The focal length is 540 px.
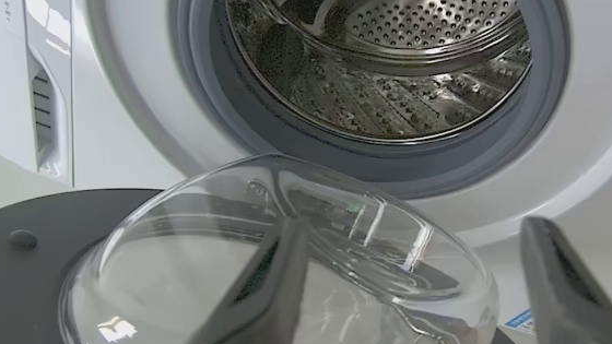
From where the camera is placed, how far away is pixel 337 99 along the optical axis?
0.854 metres

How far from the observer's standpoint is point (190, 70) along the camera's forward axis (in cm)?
53.1

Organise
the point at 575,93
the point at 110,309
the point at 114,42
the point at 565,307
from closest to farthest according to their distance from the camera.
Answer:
the point at 565,307, the point at 110,309, the point at 575,93, the point at 114,42

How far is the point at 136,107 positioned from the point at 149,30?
0.311ft

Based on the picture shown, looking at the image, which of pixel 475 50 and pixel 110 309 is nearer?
pixel 110 309

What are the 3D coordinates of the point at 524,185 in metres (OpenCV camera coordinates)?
(0.229, 0.013, 0.545)

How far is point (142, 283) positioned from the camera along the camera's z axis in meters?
0.311

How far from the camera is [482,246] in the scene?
604 millimetres

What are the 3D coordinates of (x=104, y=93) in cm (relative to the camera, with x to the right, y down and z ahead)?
(-18.5, -7.2, 55.0)

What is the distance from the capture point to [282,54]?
2.733 ft

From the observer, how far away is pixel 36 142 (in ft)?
2.059

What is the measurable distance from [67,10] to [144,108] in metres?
0.119

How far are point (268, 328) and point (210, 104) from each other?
485mm

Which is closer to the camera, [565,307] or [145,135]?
[565,307]

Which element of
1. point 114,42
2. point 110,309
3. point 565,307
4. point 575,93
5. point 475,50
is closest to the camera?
point 565,307

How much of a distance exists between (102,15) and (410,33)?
1.699 ft

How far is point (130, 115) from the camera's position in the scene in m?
0.569

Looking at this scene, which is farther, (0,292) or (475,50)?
(475,50)

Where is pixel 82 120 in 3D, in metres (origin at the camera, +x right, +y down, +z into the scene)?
(-0.217, -0.049, 0.583)

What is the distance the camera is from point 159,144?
59.6cm

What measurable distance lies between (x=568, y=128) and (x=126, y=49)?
0.410 meters

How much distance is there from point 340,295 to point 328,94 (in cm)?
58.3

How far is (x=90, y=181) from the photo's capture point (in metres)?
0.646
